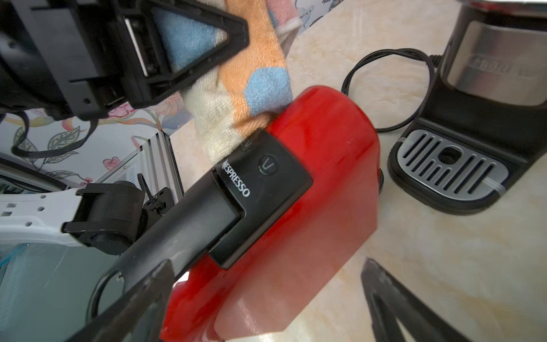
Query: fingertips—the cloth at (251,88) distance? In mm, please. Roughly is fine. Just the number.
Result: 104
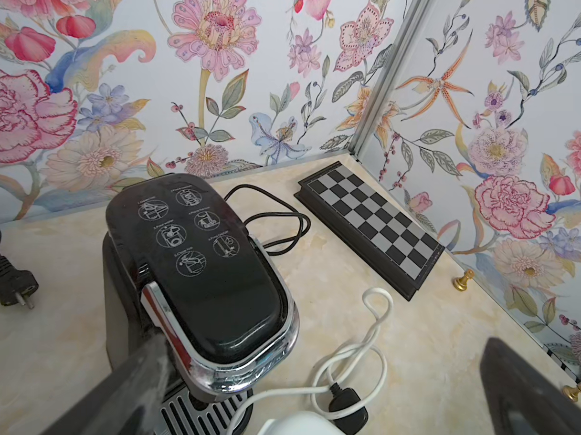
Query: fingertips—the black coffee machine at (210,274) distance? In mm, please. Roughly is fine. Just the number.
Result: 183
